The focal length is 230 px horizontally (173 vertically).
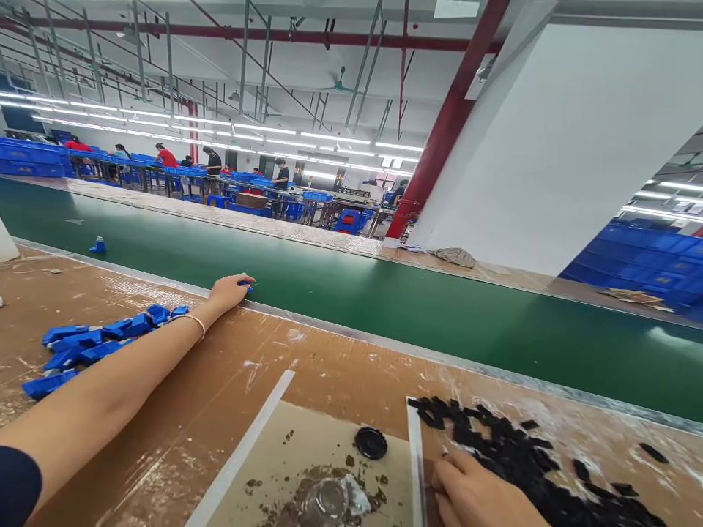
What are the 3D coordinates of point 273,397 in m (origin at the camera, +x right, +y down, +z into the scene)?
(-0.100, 0.227, 0.283)

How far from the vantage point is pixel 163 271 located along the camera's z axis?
2.210ft

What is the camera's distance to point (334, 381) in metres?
0.33

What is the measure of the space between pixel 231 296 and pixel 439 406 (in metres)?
0.40

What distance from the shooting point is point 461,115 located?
175.5cm

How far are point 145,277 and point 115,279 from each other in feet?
0.17

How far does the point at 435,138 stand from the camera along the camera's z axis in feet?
5.43

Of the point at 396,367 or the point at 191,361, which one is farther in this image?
the point at 396,367

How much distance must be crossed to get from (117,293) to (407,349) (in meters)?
0.59

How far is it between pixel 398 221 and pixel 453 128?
2.851ft

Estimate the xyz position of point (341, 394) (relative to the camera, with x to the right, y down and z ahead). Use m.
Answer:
(-0.014, 0.237, 0.315)

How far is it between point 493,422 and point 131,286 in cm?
70.6

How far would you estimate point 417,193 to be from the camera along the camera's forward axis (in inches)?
75.64

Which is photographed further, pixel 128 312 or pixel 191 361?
pixel 128 312

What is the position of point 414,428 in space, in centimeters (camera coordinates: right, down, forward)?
(7.7, 27.3, 29.6)

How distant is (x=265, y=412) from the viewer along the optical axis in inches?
10.34

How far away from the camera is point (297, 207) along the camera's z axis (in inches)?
214.54

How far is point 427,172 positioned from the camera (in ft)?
6.05

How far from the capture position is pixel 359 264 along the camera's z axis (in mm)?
1136

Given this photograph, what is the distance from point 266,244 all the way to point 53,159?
7.245 ft
